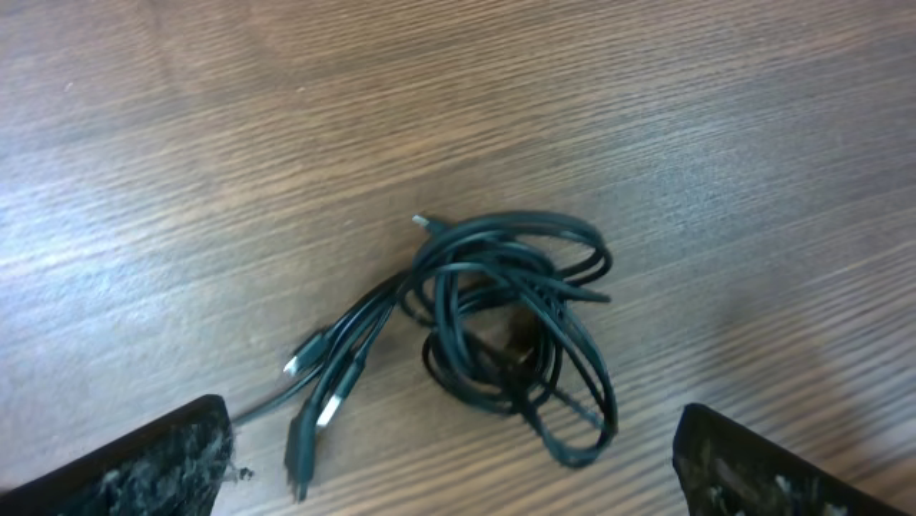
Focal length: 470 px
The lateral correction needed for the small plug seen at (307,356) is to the left.
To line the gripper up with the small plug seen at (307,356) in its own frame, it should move 3 inches to the left and 2 inches down.
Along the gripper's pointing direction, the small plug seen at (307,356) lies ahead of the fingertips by 4 inches.
